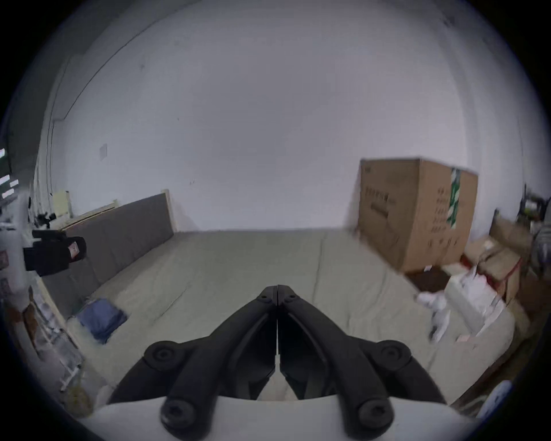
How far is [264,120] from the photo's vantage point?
0.967 meters

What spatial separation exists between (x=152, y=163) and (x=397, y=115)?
2027mm

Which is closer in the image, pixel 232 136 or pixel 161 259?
pixel 161 259

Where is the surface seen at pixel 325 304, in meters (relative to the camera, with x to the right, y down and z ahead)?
(0.168, 0.280, 0.483)

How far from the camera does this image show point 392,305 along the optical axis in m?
0.415

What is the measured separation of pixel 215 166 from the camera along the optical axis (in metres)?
1.096

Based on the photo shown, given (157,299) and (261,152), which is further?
(261,152)

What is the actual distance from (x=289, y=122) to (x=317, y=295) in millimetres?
1016

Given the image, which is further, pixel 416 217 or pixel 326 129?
pixel 326 129

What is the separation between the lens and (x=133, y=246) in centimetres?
78.4

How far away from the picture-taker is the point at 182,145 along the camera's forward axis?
1056 millimetres

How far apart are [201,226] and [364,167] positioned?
1304mm

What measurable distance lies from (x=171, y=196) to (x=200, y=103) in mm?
786

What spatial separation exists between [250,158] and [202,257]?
71.0 centimetres

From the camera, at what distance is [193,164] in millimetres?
1101

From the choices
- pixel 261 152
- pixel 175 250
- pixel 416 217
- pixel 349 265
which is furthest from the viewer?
pixel 261 152

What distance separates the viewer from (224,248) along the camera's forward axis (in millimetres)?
936

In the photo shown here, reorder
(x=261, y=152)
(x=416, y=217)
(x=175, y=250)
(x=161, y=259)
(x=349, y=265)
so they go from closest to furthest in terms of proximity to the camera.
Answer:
(x=416, y=217) → (x=349, y=265) → (x=161, y=259) → (x=175, y=250) → (x=261, y=152)

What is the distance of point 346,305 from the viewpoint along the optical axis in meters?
0.465

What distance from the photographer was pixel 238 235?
1.111m

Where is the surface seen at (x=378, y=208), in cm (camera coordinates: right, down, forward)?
(57.7, -6.9, 79.2)

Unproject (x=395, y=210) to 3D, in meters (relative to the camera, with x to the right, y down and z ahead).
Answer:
(0.559, -0.047, 0.628)

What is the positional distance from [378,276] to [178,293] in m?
0.828
